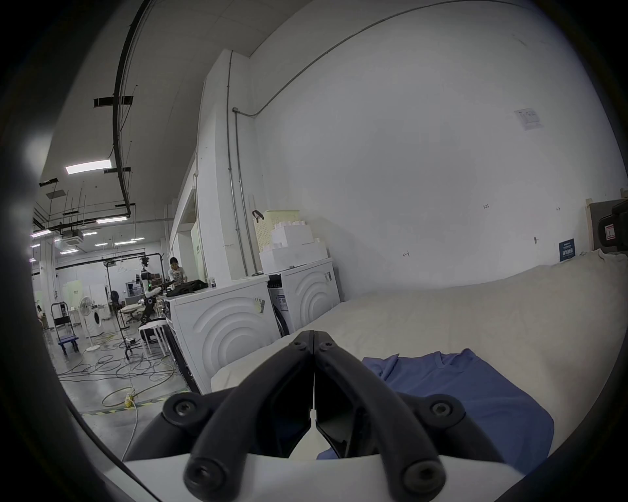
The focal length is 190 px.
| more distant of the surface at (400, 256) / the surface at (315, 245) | The surface at (315, 245) |
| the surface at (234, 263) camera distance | 1.8 meters |
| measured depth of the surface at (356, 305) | 1.2 meters |
